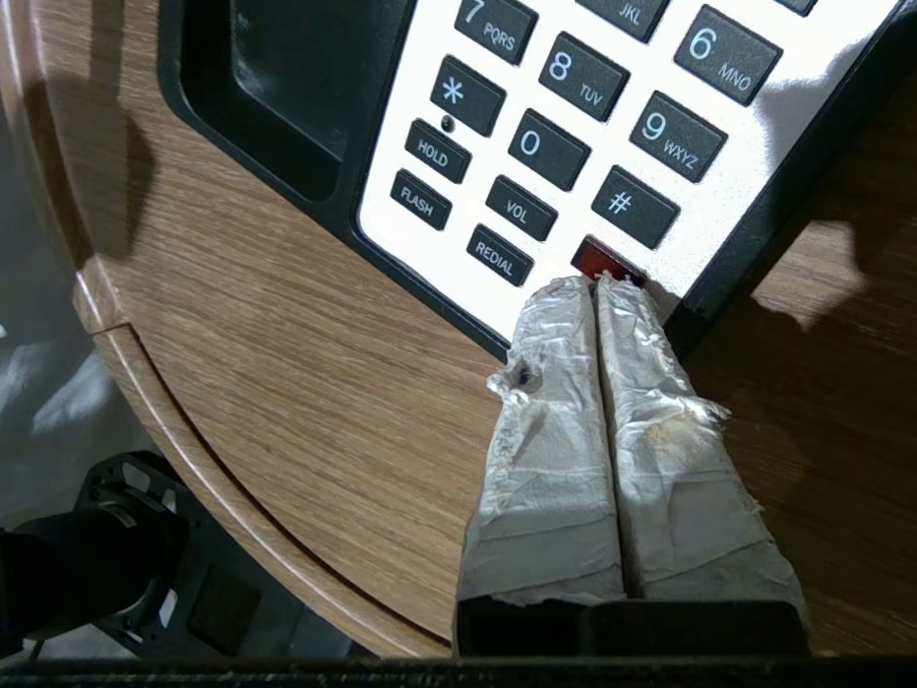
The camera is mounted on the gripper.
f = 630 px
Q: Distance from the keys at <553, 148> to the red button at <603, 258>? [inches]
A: About 0.9 in.
